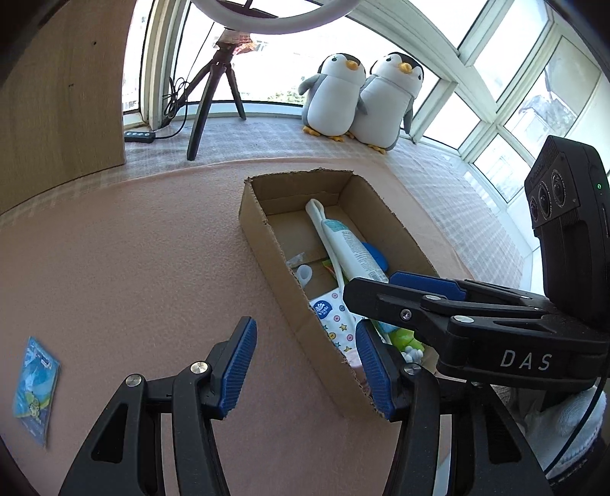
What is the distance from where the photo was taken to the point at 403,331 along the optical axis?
23.0 centimetres

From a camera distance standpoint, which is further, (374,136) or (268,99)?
(374,136)

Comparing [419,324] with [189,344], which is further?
[189,344]

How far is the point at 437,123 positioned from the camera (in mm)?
833

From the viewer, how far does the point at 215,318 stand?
0.666 ft

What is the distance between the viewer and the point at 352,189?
1.055ft

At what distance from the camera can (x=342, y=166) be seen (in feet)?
1.45

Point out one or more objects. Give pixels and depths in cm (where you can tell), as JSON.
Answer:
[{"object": "box", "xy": [267, 233], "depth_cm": 20.3}, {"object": "blue sachet", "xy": [36, 385]}]

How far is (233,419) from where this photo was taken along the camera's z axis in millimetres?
158

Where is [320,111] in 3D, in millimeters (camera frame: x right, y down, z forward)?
(31, -320, 435)

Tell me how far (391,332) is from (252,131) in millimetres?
427

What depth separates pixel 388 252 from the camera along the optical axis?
30.0 cm

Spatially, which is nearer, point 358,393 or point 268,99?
point 358,393

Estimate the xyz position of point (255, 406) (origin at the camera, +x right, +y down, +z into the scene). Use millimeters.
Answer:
(-44, 126, 171)

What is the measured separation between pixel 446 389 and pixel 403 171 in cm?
60.0

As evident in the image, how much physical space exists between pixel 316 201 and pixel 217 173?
14.9 cm

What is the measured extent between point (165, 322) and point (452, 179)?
0.97m

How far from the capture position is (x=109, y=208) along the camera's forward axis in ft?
0.70
